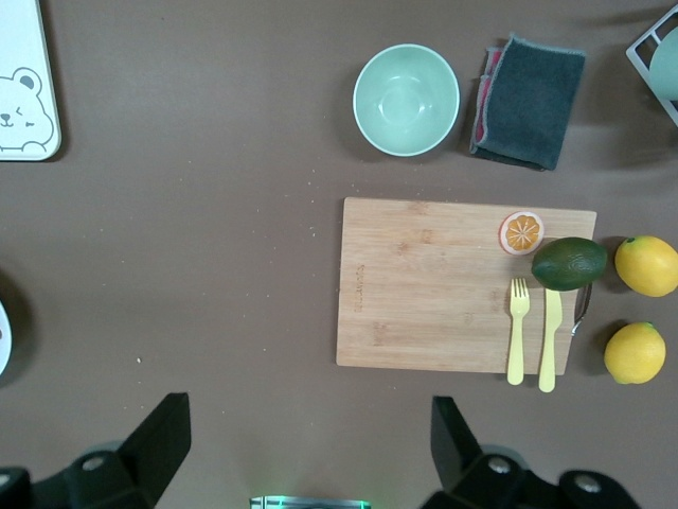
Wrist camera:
Camera-to-point (x=632, y=413) range?
The depth of point (x=632, y=413) is 61.0 cm.
In this photo, does point (x=212, y=209) lie less than 20 cm from the point the shot was taken from? Answer yes or no.
no
In the actual world, point (x=640, y=297) is how far from point (x=212, y=209)?
In the real scene, point (x=640, y=297) and point (x=212, y=209) are separated by 60.1 cm, point to point.
